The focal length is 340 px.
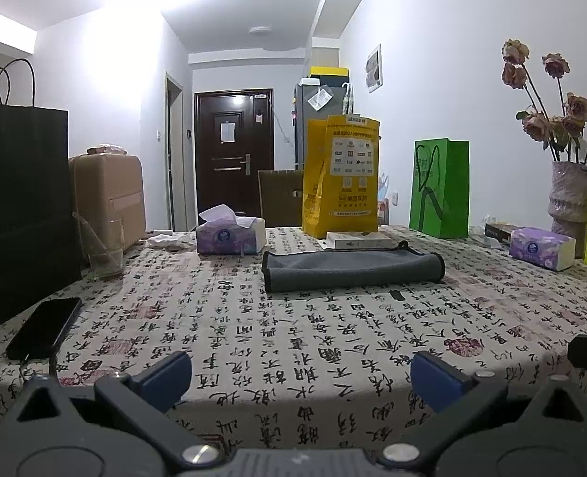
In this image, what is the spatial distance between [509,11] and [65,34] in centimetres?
370.0

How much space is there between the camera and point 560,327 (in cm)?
33.4

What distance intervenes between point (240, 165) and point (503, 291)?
4.83 meters

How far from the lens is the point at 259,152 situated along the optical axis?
5014mm

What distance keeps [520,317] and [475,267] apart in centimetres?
24.2

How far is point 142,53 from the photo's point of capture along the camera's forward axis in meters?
2.67

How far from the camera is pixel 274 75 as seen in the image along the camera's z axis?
4.79 meters

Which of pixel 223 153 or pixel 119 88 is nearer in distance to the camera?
pixel 119 88

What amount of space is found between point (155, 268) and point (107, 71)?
9.762 ft

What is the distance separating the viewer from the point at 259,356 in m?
0.32

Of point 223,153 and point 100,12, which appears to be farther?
point 223,153

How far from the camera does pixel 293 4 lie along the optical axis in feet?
10.08

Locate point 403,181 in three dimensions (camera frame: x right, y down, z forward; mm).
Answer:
(713, -382, 2161)

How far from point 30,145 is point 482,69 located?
150.6cm

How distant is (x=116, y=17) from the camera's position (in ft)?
8.30

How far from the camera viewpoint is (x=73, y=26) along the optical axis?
8.072 feet

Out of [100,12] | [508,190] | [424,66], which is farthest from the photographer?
[100,12]

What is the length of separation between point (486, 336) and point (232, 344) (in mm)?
285

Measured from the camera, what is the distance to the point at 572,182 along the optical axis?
62.7 cm

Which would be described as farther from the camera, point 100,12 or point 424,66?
point 100,12

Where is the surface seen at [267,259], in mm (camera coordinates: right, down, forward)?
(-46, 36, 603)

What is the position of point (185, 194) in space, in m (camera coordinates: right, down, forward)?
(-1.491, -0.624, 4.576)

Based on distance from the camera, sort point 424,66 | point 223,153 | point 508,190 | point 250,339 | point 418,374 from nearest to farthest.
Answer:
1. point 418,374
2. point 250,339
3. point 508,190
4. point 424,66
5. point 223,153
